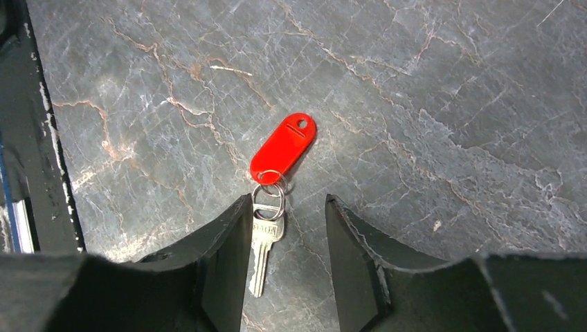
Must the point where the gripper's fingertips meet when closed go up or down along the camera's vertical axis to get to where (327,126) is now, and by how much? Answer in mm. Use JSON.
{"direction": "up", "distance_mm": 40}

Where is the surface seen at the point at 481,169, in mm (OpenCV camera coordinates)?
(93, 1, 146)

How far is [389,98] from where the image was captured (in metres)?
0.164

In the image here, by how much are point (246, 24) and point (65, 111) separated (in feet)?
0.564

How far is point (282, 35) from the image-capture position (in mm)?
191

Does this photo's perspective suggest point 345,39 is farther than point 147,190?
No

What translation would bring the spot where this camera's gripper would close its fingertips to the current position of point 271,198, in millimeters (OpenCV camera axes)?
(-11, 2, 29)

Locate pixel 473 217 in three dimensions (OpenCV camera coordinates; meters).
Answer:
(0.088, 0.025, 0.144)

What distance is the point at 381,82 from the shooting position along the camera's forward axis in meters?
0.167

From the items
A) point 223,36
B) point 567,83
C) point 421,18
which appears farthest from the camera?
point 223,36

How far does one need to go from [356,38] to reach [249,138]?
0.088 m

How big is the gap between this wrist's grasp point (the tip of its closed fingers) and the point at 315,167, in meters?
0.032

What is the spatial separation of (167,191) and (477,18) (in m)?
0.211

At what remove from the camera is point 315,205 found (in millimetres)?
170

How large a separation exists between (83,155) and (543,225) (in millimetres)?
298

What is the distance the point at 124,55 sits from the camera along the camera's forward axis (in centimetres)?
23.3

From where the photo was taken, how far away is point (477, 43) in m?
0.154

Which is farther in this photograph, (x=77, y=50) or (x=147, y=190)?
(x=77, y=50)

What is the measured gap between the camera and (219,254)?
0.259ft

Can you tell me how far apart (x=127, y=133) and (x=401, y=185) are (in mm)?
194

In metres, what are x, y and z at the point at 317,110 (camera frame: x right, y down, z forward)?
(0.015, -0.033, 0.177)

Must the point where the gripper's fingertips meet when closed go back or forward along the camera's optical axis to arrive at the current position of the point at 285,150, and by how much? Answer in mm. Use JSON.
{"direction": "forward", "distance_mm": 24}

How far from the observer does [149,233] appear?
20.3 centimetres

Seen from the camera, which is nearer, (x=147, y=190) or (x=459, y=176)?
(x=459, y=176)

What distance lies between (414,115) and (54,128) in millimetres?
279

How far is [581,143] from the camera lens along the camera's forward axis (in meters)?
0.135

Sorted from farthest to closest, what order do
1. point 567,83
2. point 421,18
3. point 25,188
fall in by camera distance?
point 25,188 → point 421,18 → point 567,83
